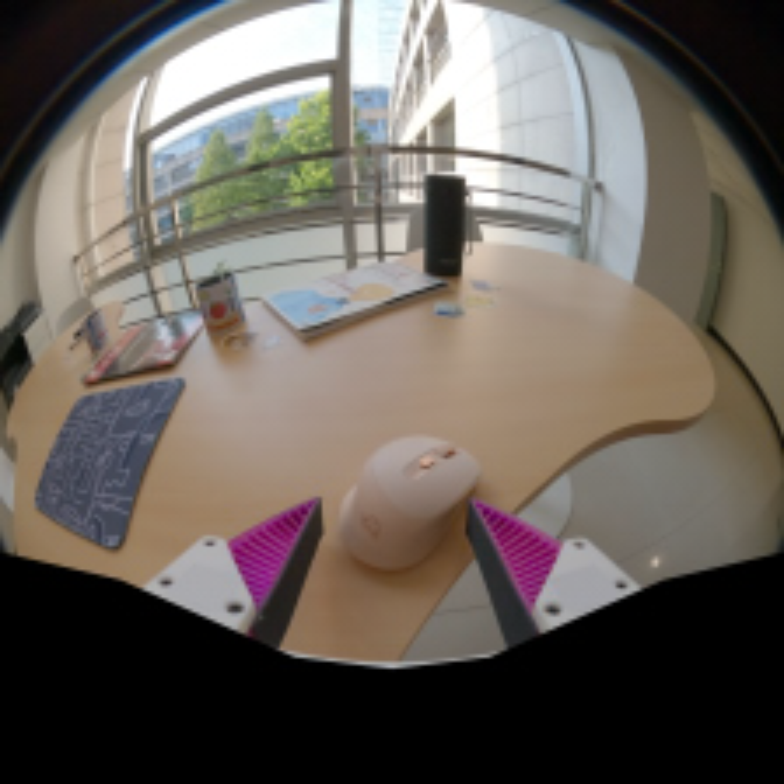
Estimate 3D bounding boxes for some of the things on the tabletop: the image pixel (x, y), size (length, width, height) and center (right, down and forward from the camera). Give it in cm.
- pink computer mouse: [404, 498]; [10.2, 6.2, 4.4]; [1.3, 7.1, 19.6] cm

